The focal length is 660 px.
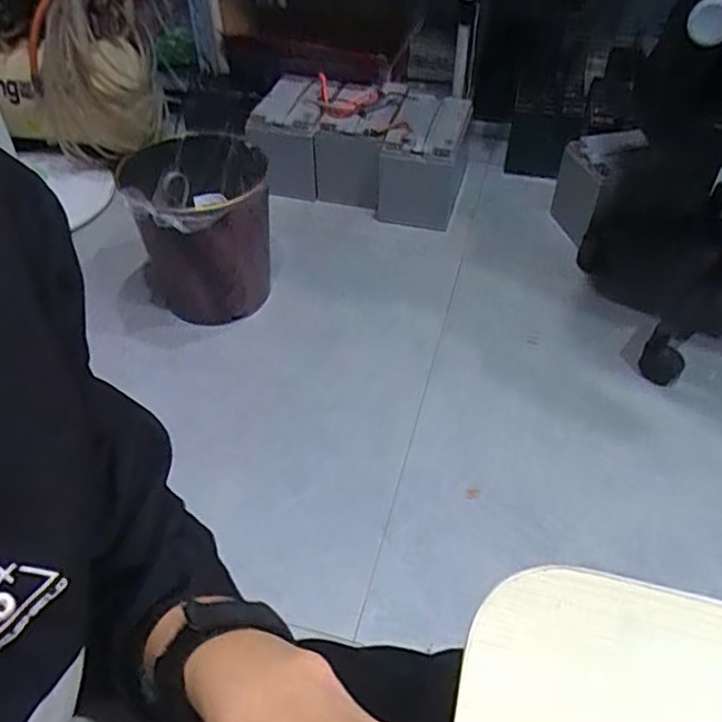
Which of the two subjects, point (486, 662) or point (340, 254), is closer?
point (486, 662)

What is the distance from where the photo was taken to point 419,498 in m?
0.939

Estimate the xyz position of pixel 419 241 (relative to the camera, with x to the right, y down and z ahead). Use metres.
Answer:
(0.121, -0.249, 1.369)

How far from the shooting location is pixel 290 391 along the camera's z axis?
106.1 cm

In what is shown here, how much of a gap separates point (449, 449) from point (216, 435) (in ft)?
1.172

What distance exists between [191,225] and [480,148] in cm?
92.5

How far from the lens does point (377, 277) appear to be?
4.290 ft

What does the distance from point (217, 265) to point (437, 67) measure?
3.174ft

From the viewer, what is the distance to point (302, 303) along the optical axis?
4.221 ft

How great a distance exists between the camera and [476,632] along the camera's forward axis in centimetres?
29.5

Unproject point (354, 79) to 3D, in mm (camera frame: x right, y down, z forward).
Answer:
(-14, -637, 1493)

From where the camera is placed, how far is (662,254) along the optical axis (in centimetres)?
132.3

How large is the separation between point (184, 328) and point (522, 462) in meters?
0.622

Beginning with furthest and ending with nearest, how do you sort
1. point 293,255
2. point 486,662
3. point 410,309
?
point 293,255 → point 410,309 → point 486,662

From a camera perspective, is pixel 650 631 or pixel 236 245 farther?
pixel 236 245

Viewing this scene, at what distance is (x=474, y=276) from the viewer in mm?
1277

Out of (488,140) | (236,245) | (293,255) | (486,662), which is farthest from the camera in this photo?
(488,140)

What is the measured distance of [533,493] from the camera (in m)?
0.946

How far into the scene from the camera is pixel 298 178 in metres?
1.450

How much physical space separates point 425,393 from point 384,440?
0.478 ft

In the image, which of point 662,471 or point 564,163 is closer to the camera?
point 662,471

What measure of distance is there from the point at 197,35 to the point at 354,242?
2.253 feet

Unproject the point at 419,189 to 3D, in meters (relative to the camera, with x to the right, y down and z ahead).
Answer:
(0.120, -0.352, 1.356)
